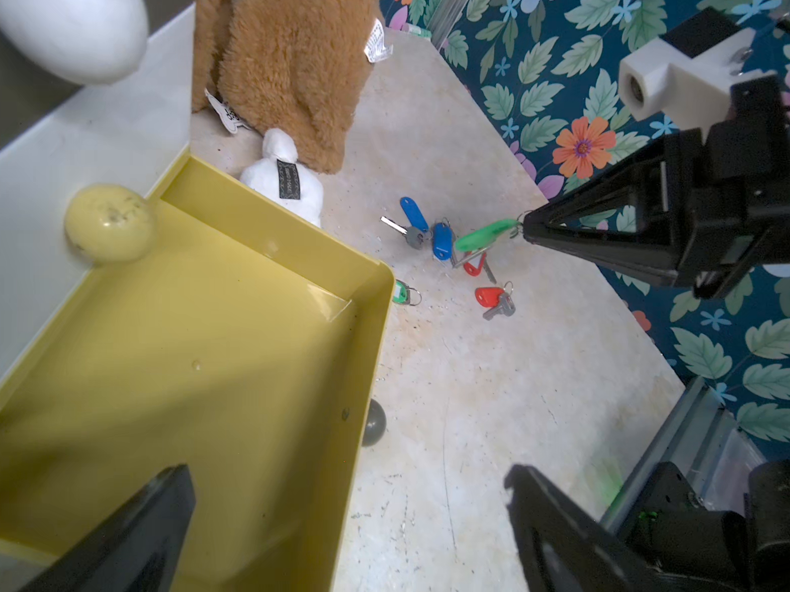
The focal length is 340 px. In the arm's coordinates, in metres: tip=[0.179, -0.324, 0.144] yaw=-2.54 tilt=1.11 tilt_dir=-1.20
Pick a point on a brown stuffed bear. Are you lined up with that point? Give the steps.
Brown stuffed bear: pixel (278, 42)
Where the gripper would land if it went straight down: (261, 510)
Error right in the image ~ -0.051 m (measured parallel to the ground, though from here the point appears right of the landing spot)
Error up in the image ~ 0.292 m
Image right, in the arm's axes = (cos(yaw), sin(yaw)) = (cos(-2.54), sin(-2.54)) = (-0.824, -0.566)
Image up, in the arm's axes = (-sin(yaw), cos(yaw)) = (0.566, -0.824)
Move = error right * image right + error up * image up = -0.051 * (-0.824, -0.566) + 0.292 * (0.566, -0.824) = (0.207, -0.212) m
New position = tip + move = (0.179, -0.324) + (0.207, -0.212) = (0.386, -0.536) m
Length of the move = sqrt(0.207**2 + (-0.212)**2) = 0.296 m
Lined up (within 0.02 m)? 0.296 >= 0.02, so no
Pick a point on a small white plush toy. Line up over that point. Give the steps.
Small white plush toy: pixel (275, 176)
Where the gripper would land if it went straight down: (261, 510)
Error right in the image ~ -0.030 m (measured parallel to the ground, though from here the point appears right of the landing spot)
Error up in the image ~ 0.210 m
Image right, in the arm's axes = (cos(yaw), sin(yaw)) = (cos(-2.54), sin(-2.54)) = (-0.824, -0.566)
Image up, in the arm's axes = (-sin(yaw), cos(yaw)) = (0.566, -0.824)
Move = error right * image right + error up * image up = -0.030 * (-0.824, -0.566) + 0.210 * (0.566, -0.824) = (0.144, -0.156) m
New position = tip + move = (0.179, -0.324) + (0.144, -0.156) = (0.323, -0.480) m
Length of the move = sqrt(0.144**2 + (-0.156)**2) = 0.212 m
Lined up before the move (within 0.02 m)? 0.212 >= 0.02, so no
